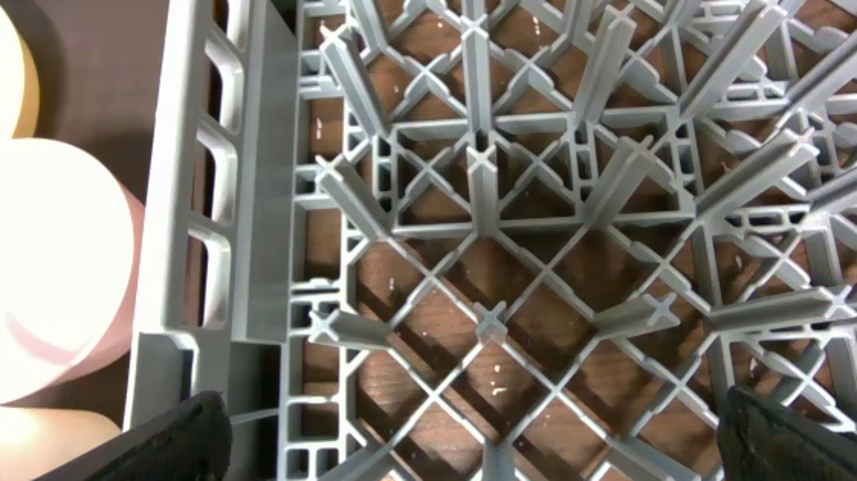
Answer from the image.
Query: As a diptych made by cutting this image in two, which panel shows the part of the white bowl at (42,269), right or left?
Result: left
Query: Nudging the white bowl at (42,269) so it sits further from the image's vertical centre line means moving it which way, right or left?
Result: left
